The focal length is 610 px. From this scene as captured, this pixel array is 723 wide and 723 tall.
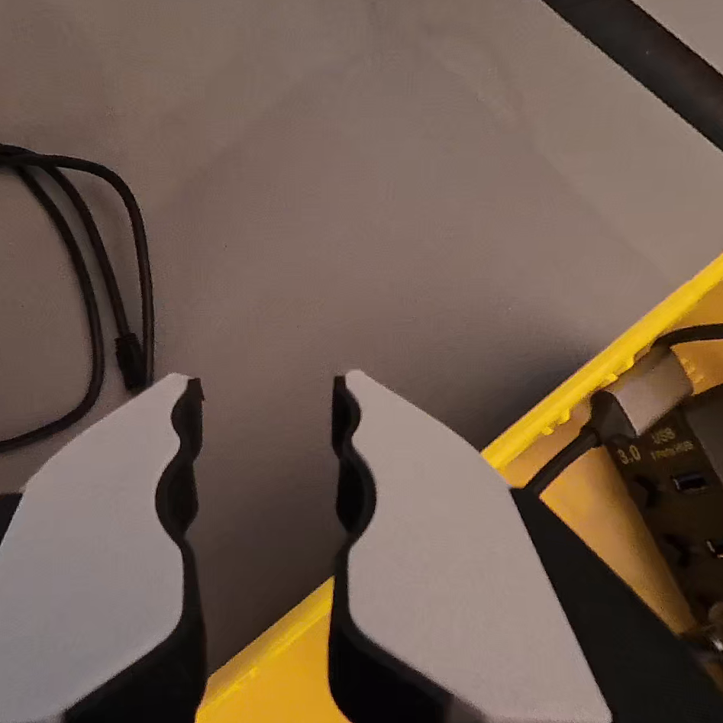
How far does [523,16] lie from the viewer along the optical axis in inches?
11.73

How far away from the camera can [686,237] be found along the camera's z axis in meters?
0.275

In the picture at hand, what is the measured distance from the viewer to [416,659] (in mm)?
68

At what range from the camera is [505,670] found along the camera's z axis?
6.9 cm

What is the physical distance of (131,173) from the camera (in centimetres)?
28.6

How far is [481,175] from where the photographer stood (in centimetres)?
28.3

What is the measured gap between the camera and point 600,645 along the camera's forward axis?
2.88 inches

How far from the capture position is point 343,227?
27.9 centimetres

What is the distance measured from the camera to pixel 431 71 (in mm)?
293
